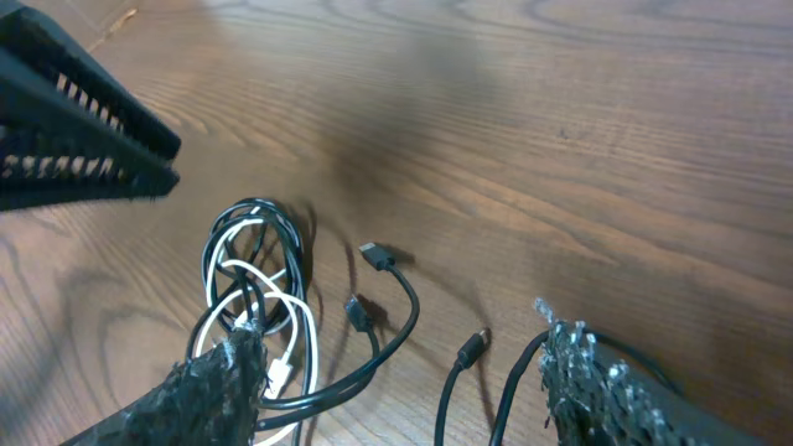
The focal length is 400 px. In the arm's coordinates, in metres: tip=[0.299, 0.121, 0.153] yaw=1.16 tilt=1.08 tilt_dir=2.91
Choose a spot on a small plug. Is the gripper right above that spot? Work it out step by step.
Small plug: at (475, 347)
Where the gripper would land: below the image
Offset right in the image ≈ 0.000 m
Offset up in the image ≈ 0.053 m
Image right, in the arm's axes = (cos(yaw), sin(yaw)) = (cos(1.16), sin(1.16)) = (0.399, 0.917)
Image up, in the arm's axes = (-sin(yaw), cos(yaw)) = (-0.917, 0.399)
Move = offset right × image right + offset up × image up = 0.000 × (0.399, 0.917) + 0.053 × (-0.917, 0.399) = (-0.049, 0.021) m
New position = tip + move = (0.299, 0.121) + (-0.049, 0.021) = (0.250, 0.142) m
Length of the move = √((-0.049)² + 0.021²) = 0.053 m
Lined up (within 0.02 m)? 0.053 ≥ 0.02, so no
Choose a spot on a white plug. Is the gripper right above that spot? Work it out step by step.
White plug: at (279, 372)
Where the gripper would land: below the image
Offset right in the image ≈ -0.140 m
Offset up in the image ≈ 0.050 m
Image right, in the arm's axes = (cos(yaw), sin(yaw)) = (cos(1.16), sin(1.16)) = (0.399, 0.917)
Image up, in the arm's axes = (-sin(yaw), cos(yaw)) = (-0.917, 0.399)
Move = offset right × image right + offset up × image up = -0.140 × (0.399, 0.917) + 0.050 × (-0.917, 0.399) = (-0.102, -0.108) m
New position = tip + move = (0.299, 0.121) + (-0.102, -0.108) = (0.197, 0.013) m
Length of the move = √((-0.102)² + (-0.108)²) = 0.149 m
Lined up (within 0.02 m)? 0.149 ≥ 0.02, so no
